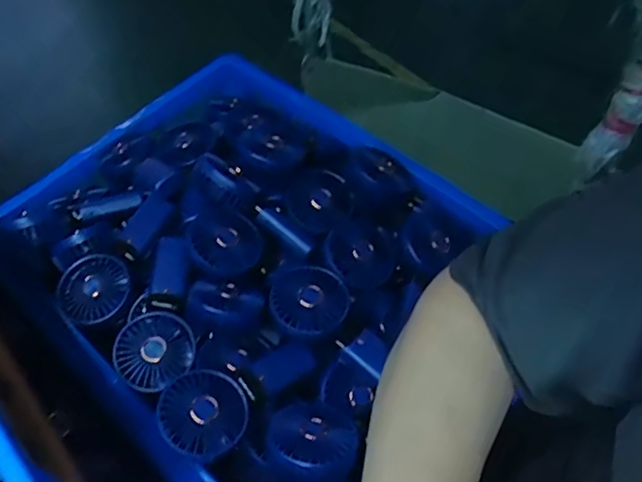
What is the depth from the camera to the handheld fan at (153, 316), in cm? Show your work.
Edge pixels: (183, 242), (122, 378)
Real span across the view ≈ 17.0 cm
Apparent span = sqrt((183 - 122)^2 + (378 - 242)^2) = 149 px
Focal length ≈ 580 px
Depth = focal length * real span / apparent span = 580 * 17.0 / 149 = 66.2 cm
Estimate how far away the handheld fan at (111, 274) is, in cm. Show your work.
Edge pixels: (172, 206), (65, 314)
Real span across the view ≈ 18.8 cm
Apparent span = sqrt((172 - 65)^2 + (314 - 206)^2) = 152 px
Depth = focal length * real span / apparent span = 580 * 18.8 / 152 = 71.7 cm
